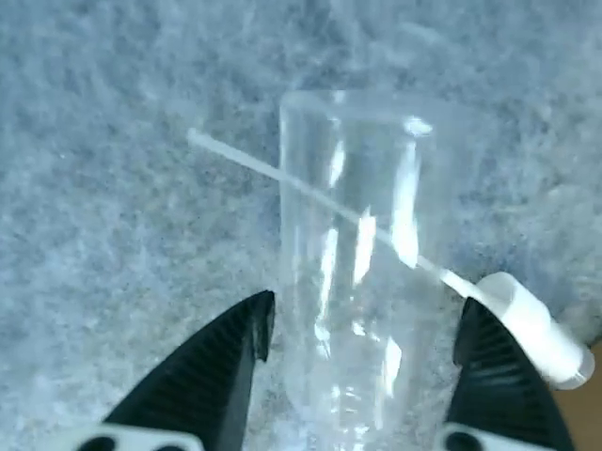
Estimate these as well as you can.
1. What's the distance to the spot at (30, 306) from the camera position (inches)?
5.2
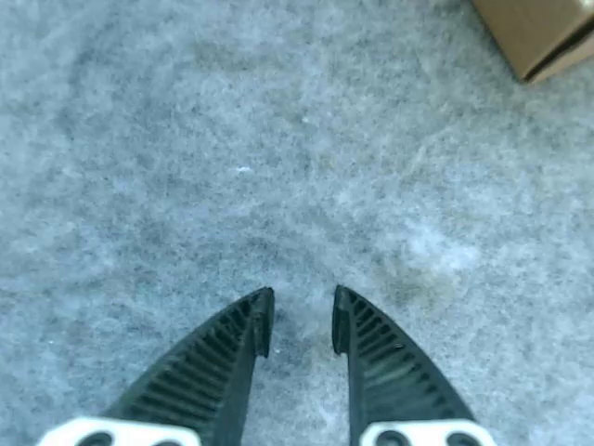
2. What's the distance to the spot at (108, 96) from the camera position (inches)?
5.8
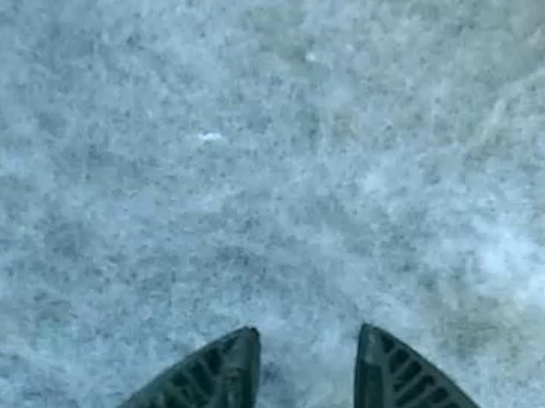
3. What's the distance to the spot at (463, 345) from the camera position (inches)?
5.4
